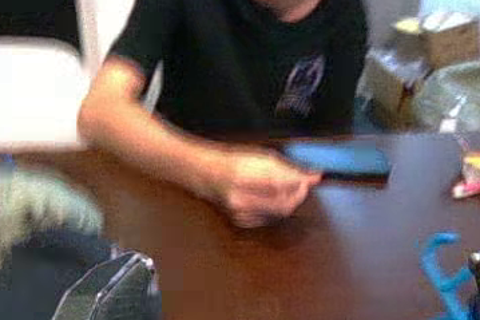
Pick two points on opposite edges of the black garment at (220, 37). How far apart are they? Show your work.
Physical span ≈ 37.2 cm
Opposite edges: (129, 19), (362, 66)
Apparent span = √((362 − 129)² + (66 − 19)²) = 238 px
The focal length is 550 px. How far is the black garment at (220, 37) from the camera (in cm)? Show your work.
Depth = focal length × physical span / apparent span = 550 × 37.2 / 238 = 86.0 cm
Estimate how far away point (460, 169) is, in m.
0.773
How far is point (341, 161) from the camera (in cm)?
75.8
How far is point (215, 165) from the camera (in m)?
0.591
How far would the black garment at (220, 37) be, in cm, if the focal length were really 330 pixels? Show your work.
Depth = focal length × physical span / apparent span = 330 × 37.2 / 238 = 51.6 cm
